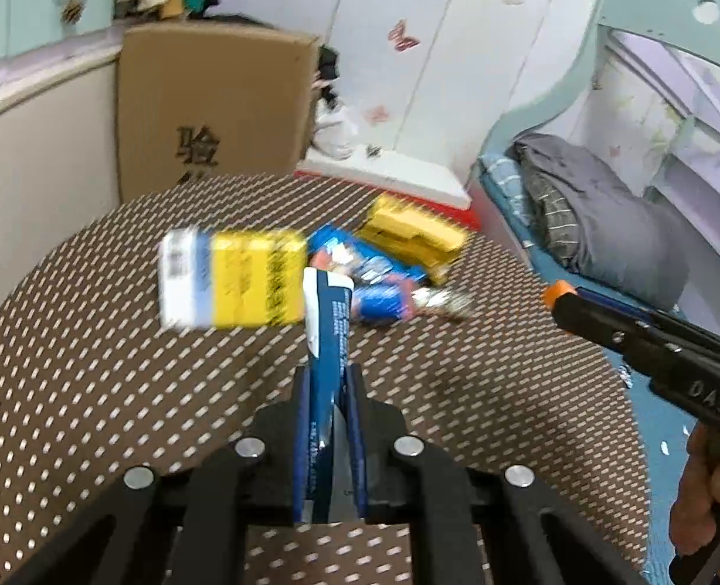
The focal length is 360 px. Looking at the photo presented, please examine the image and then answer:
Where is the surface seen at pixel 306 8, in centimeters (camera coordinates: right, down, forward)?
(-17.1, -106.4, 103.1)

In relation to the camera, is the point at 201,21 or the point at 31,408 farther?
the point at 201,21

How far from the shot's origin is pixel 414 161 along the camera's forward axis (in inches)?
57.89

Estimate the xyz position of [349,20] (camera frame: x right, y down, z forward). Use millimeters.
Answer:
(-11, -1030, 1083)

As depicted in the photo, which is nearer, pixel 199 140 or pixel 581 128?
pixel 199 140

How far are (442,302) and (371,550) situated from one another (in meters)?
0.20

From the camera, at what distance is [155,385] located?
0.598 feet

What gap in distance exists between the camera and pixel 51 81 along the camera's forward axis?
37.6 centimetres

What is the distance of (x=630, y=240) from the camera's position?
40.43 inches

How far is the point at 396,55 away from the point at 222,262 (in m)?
1.36

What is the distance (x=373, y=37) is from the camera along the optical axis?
114.1 cm

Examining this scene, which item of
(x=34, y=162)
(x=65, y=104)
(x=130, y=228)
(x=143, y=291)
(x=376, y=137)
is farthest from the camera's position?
(x=376, y=137)

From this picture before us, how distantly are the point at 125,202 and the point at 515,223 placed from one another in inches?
50.47

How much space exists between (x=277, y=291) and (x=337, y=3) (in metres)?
1.34

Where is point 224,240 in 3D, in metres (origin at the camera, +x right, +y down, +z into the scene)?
(-0.087, -0.034, 0.219)

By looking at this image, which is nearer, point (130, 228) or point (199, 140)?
point (130, 228)

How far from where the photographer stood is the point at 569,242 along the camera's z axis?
1027 mm

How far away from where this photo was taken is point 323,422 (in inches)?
4.11

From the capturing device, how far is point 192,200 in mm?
318

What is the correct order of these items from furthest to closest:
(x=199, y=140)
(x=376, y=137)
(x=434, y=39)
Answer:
1. (x=376, y=137)
2. (x=434, y=39)
3. (x=199, y=140)

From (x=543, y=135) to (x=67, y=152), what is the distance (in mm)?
1678

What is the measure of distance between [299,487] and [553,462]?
24.0cm

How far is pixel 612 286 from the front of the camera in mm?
1135
